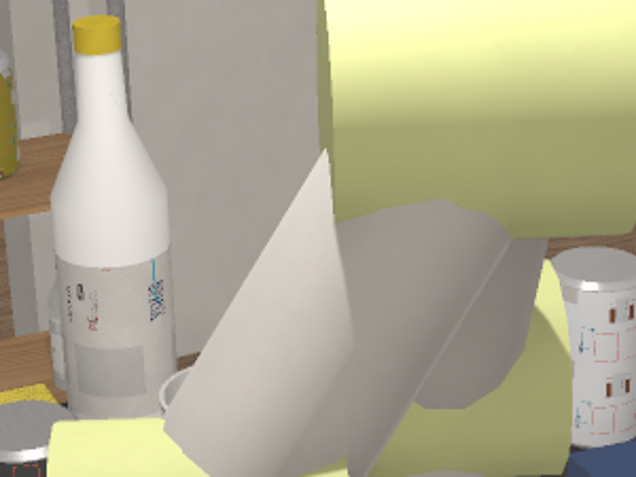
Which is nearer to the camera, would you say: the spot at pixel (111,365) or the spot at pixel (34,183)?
Pretty sure it's the spot at pixel (111,365).
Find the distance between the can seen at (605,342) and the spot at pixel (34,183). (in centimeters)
Best guess: 94 cm.
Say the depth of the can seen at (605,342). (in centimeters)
Its depth is about 112 cm.
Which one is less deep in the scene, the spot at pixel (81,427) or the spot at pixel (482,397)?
It looks like the spot at pixel (81,427) is nearer.
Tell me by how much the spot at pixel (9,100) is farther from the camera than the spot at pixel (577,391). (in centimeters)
About 75 cm further away.
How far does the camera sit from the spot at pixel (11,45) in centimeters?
It's roughly 234 cm from the lens.
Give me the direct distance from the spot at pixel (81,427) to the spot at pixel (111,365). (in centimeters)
Looks like 44 cm.
